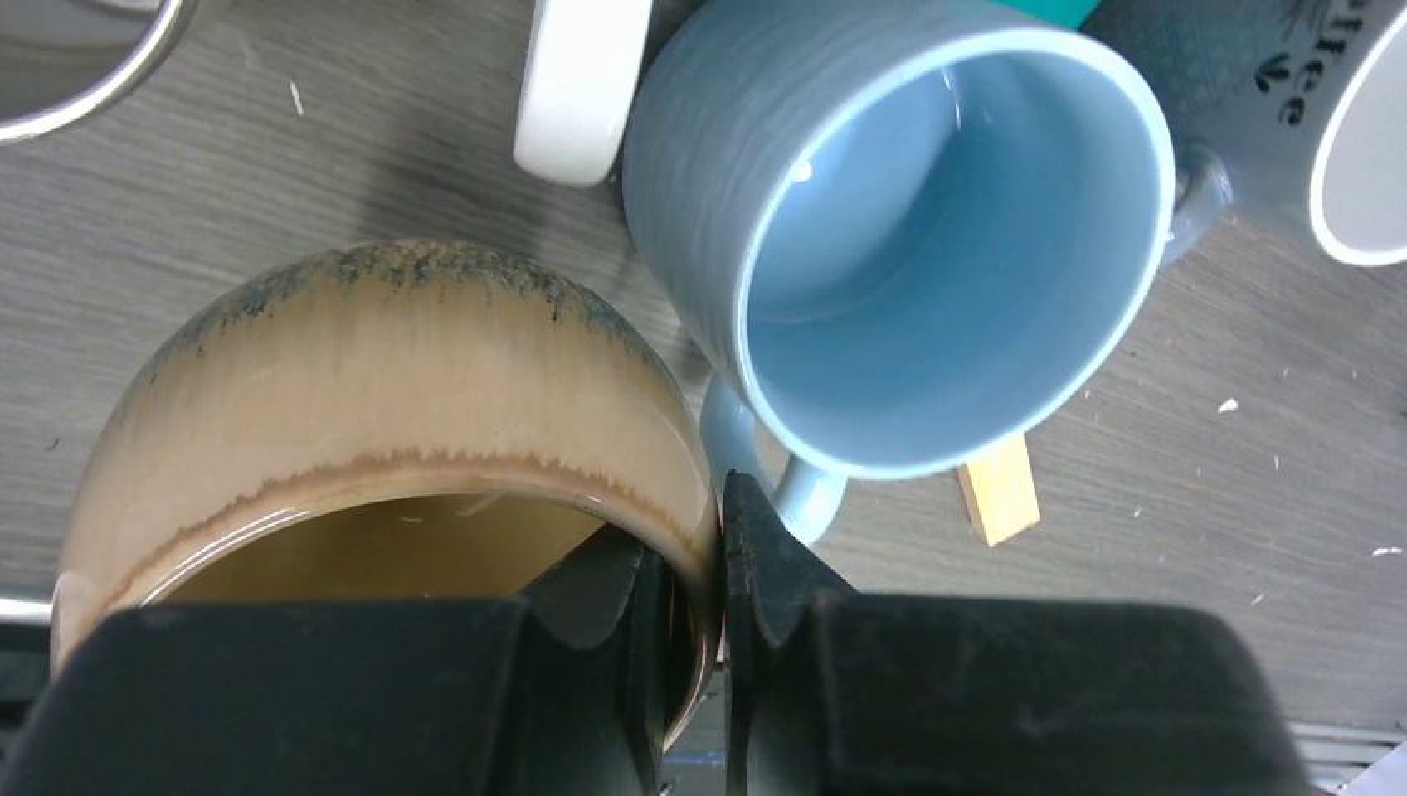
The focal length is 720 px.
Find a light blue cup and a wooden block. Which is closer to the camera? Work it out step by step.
Light blue cup: pixel (896, 181), depth ≈ 20.4 cm
Wooden block: pixel (999, 485), depth ≈ 28.1 cm
Depths: 20.4 < 28.1
Closer to the camera: light blue cup
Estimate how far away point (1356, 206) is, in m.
0.16
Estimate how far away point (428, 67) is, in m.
0.17
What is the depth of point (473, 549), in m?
0.16
